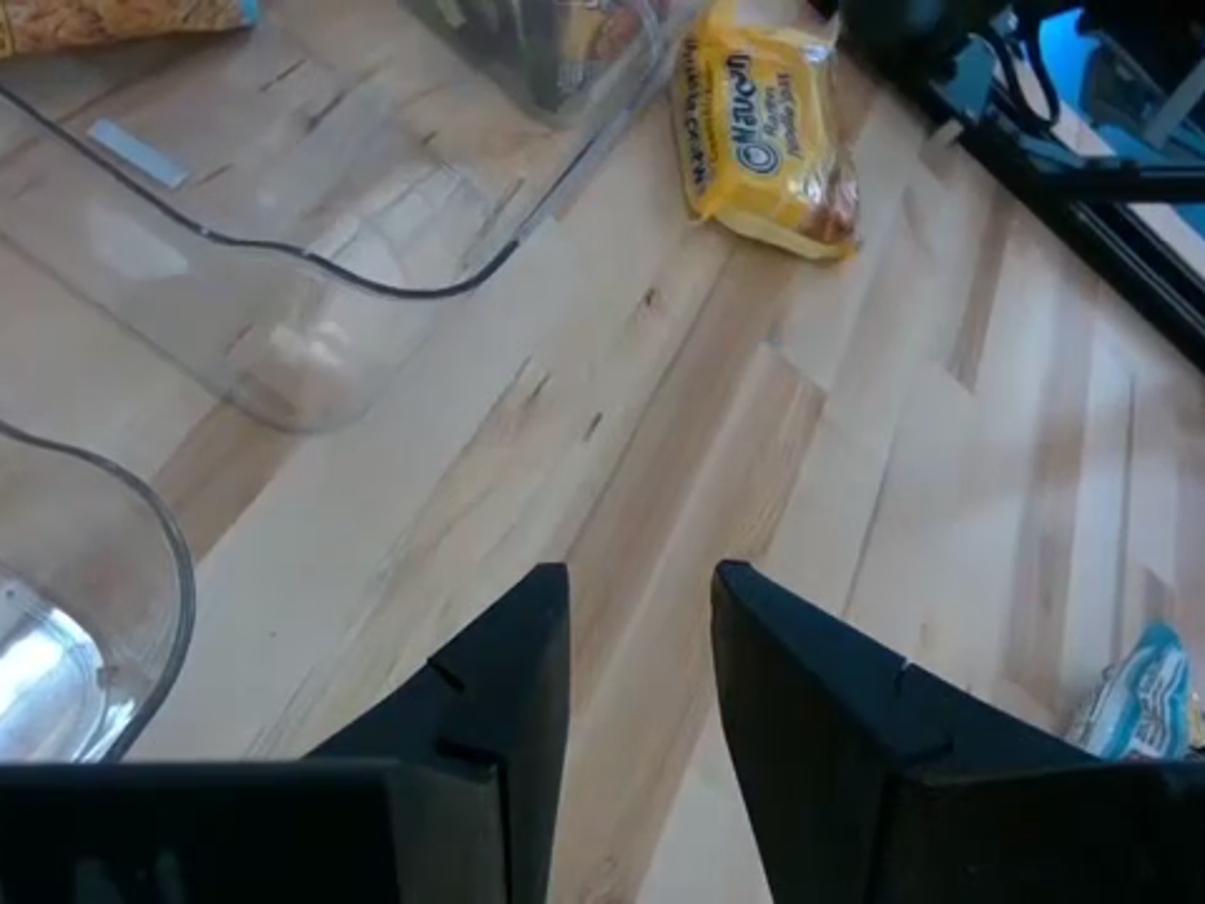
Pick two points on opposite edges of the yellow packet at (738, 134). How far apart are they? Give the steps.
Real span ≈ 8.0 cm
Endpoints: (677, 144), (832, 121)
Apparent span = √((832 − 677)² + (144 − 121)²) = 157 px
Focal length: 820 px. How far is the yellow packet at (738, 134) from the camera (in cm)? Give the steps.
Depth = focal length × real span / apparent span = 820 × 8.0 / 157 = 41.8 cm
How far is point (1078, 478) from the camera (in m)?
0.487
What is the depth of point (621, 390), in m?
0.346
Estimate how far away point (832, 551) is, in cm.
36.7
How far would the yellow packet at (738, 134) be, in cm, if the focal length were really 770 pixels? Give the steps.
Depth = focal length × real span / apparent span = 770 × 8.0 / 157 = 39.2 cm
